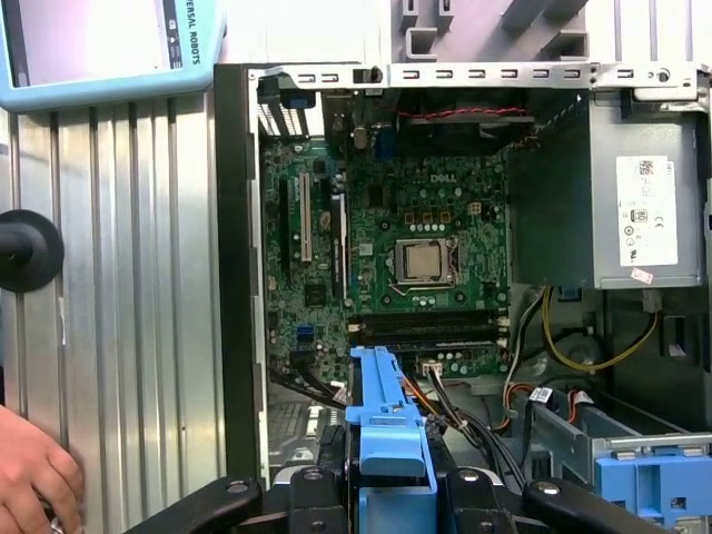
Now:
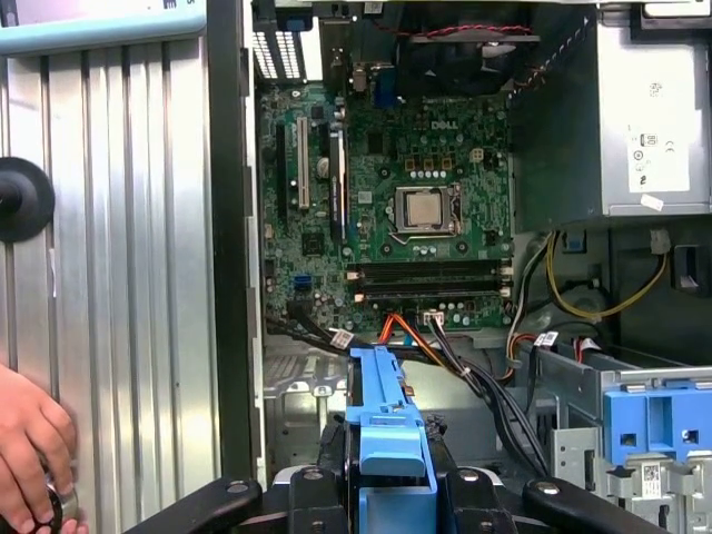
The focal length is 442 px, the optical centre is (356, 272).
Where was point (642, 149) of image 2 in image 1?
[632, 225]
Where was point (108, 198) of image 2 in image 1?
[116, 250]
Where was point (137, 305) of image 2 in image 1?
[144, 353]
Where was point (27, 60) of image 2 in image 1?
[37, 116]
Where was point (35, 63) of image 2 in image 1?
[45, 119]
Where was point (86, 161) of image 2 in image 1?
[94, 214]
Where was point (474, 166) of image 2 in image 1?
[472, 218]
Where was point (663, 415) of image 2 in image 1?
[652, 482]
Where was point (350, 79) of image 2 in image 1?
[352, 134]
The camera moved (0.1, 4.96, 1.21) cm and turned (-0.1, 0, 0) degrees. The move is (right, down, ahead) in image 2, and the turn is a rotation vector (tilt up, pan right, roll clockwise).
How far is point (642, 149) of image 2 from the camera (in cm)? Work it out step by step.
In image 1: (632, 225)
Lens distortion: small
With the camera's turn undone = (632, 225) rotated by (0.1, 0, 0) degrees = (632, 224)
Shift in y = 224 - 149 = 75 px
Pixels from centre = 224 - 272 = -48 px
Depth = (focal length × move down - pixels from centre × move ahead) / shift = (442 × 4.96 - (-48) × 1.21) / 75 = (2192.32 - (-58.08)) / 75 = 2250.4 / 75 = 30.0 cm
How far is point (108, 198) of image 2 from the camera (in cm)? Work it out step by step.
In image 1: (116, 250)
Lens distortion: small
With the camera's turn undone = (116, 250) rotated by (0.1, 0, 0) degrees = (116, 249)
Shift in y = 249 - 198 = 51 px
Pixels from centre = 249 - 272 = -23 px
Depth = (focal length × move down - pixels from centre × move ahead) / shift = (442 × 4.96 - (-23) × 1.21) / 51 = (2192.32 - (-27.83)) / 51 = 2220.15 / 51 = 43.5 cm
